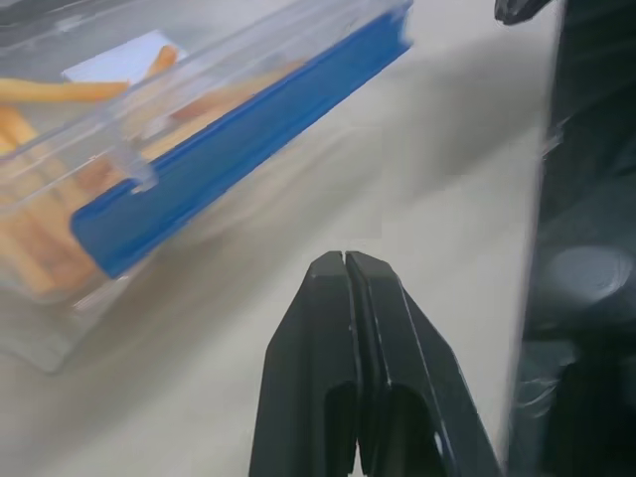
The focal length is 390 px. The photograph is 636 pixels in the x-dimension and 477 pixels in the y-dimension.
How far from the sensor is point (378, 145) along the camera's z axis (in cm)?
20.6

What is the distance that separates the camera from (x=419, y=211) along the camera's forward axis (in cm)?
19.2

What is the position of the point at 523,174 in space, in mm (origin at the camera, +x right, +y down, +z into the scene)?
(114, -37, 216)

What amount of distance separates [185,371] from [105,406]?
28mm

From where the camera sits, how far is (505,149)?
0.222m

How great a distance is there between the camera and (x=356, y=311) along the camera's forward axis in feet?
0.233

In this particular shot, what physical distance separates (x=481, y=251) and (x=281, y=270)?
9.5 centimetres

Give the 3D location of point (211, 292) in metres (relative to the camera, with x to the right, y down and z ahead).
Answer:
(-0.043, 0.021, 0.157)

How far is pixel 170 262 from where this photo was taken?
15.7 centimetres

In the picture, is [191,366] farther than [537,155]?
No

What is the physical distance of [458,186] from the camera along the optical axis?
0.203 meters

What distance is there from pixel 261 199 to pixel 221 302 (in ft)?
0.169

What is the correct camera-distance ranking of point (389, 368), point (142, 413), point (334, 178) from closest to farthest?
1. point (389, 368)
2. point (142, 413)
3. point (334, 178)

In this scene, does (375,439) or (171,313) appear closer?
(375,439)

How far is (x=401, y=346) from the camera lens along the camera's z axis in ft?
0.209

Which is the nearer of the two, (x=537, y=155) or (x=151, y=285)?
(x=151, y=285)

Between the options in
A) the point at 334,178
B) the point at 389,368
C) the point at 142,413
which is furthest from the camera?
the point at 334,178

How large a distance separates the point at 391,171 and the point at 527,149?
90mm

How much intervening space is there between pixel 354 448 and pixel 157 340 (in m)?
0.108

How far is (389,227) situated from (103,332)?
0.127 meters

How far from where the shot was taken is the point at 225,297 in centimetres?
15.8

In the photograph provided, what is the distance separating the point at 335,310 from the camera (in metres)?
0.069

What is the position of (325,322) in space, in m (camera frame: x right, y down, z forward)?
(0.001, 0.014, 0.067)
